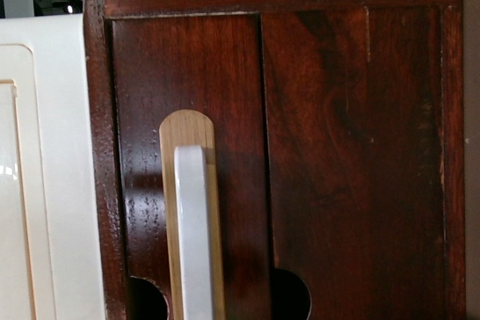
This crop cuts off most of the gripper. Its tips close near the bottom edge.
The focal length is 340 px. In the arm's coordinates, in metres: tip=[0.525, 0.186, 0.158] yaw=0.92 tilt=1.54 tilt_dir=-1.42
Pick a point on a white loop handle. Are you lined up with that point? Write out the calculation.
White loop handle: at (197, 282)
Where the gripper would land if lowered straight down: (189, 316)
Offset right in the picture ≈ -0.010 m (as if seen from straight overhead; perspective puts the point's pixel right of the landing spot)
Offset up in the picture ≈ 0.015 m
Picture right, in the arm's axes = (cos(yaw), sin(yaw)) = (cos(0.92), sin(0.92)) = (0.606, 0.796)
Picture up, in the arm's axes = (-sin(yaw), cos(yaw)) = (-0.796, 0.606)
Move = offset right * picture right + offset up * picture up = -0.010 * (0.606, 0.796) + 0.015 * (-0.796, 0.606) = (-0.018, 0.001) m
Goal = tip + move = (0.525, 0.186) + (-0.018, 0.001) = (0.507, 0.187) m
Distance to move = sqrt((-0.018)^2 + 0.001^2) = 0.018 m
Lined up (within 0.02 m)? 0.018 < 0.02, so yes
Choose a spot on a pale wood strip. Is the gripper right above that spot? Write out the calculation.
Pale wood strip: at (216, 256)
Where the gripper would land if lowered straight down: (189, 316)
Offset right in the picture ≈ -0.027 m (as if seen from straight overhead; perspective puts the point's pixel right of the landing spot)
Offset up in the picture ≈ 0.007 m
Picture right, in the arm's axes = (cos(yaw), sin(yaw)) = (cos(0.92), sin(0.92)) = (0.606, 0.796)
Picture up, in the arm's axes = (-sin(yaw), cos(yaw)) = (-0.796, 0.606)
Move = offset right * picture right + offset up * picture up = -0.027 * (0.606, 0.796) + 0.007 * (-0.796, 0.606) = (-0.022, -0.017) m
Goal = tip + move = (0.525, 0.186) + (-0.022, -0.017) = (0.503, 0.169) m
Distance to move = sqrt((-0.022)^2 + (-0.017)^2) = 0.028 m
Lined up (within 0.02 m)? 0.028 >= 0.02, so no
